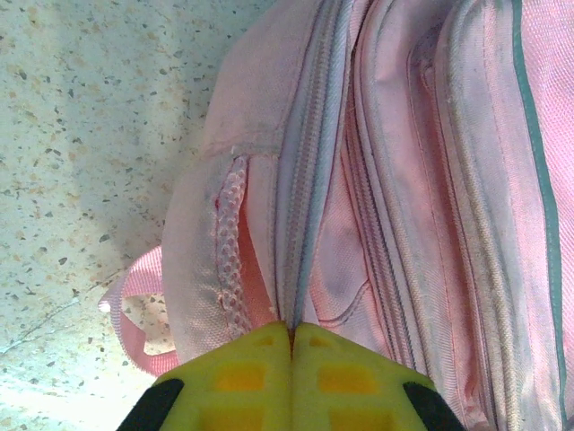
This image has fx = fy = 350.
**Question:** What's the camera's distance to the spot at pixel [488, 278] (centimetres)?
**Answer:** Maybe 12.9cm.

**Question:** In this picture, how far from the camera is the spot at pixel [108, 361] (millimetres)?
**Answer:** Looks like 163mm.

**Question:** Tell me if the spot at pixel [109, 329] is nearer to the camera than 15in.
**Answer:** Yes

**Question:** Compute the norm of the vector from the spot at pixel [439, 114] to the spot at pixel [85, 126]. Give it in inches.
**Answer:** About 5.8in apart.

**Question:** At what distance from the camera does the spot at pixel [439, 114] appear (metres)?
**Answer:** It's 0.130m away.

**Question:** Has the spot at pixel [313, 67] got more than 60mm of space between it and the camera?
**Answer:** Yes

